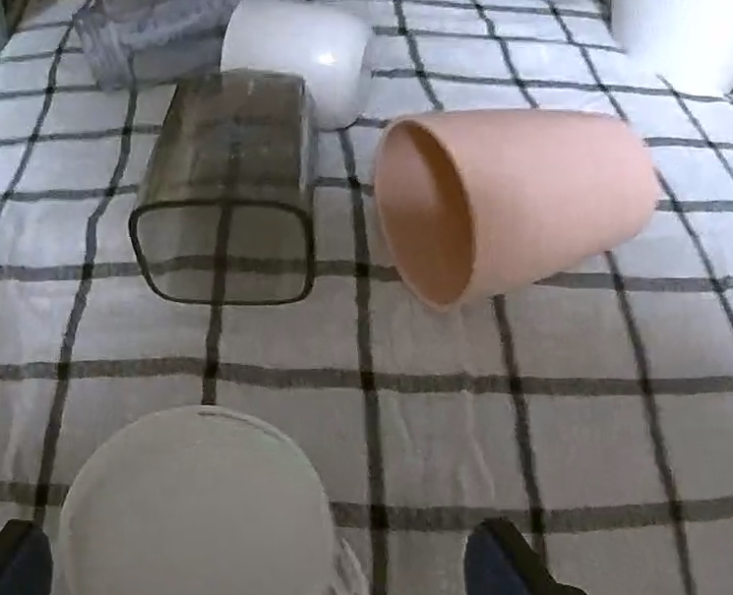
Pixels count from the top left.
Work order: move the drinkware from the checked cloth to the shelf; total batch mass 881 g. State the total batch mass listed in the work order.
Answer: 881 g
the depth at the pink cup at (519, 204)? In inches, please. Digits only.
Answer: 7.9
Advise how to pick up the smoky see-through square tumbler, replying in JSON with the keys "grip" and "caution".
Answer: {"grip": "close gently across its opposite flat sides", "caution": "it may be breakable, so use light force and avoid knocking it against the items behind it"}
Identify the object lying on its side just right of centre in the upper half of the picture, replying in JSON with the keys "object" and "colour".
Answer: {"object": "cup", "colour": "pink"}
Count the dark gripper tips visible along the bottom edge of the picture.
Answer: Two gripper tips
